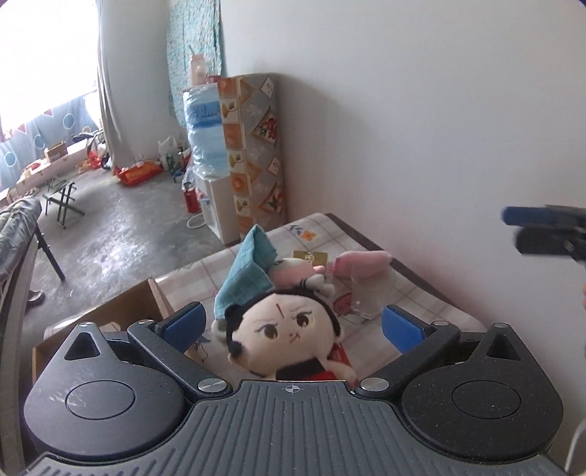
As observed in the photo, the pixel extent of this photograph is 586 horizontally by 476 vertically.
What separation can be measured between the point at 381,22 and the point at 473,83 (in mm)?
265

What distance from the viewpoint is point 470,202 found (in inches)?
19.53

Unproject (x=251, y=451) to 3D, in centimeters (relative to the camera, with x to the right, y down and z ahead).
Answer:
(-0.8, 3.9, 3.9)

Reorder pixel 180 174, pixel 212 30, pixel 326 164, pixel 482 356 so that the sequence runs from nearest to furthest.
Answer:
pixel 482 356 → pixel 326 164 → pixel 212 30 → pixel 180 174

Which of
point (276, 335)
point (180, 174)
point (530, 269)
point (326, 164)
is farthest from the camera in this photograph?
point (180, 174)

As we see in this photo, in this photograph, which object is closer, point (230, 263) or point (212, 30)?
point (230, 263)

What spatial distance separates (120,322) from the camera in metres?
0.395

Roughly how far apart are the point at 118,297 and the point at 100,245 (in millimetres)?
1357

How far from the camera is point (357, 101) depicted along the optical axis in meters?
0.643

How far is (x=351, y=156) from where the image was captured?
75.3 cm

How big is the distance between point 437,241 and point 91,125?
390.5 centimetres

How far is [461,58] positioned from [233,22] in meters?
1.036

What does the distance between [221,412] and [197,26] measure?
1807mm

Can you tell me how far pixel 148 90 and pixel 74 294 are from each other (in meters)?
1.843

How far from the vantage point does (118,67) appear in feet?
5.528

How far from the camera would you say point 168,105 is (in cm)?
209.5

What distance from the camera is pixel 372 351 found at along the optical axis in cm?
39.8

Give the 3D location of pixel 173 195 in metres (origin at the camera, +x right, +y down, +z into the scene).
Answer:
(-0.868, -0.329, 1.830)

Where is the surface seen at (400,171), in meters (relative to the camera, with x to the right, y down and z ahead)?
(0.260, -0.170, 0.629)

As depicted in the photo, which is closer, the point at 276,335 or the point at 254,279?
the point at 276,335

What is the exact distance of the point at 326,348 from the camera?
1.124 ft

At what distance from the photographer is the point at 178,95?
1.872m

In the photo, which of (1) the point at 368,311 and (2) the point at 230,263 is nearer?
(1) the point at 368,311
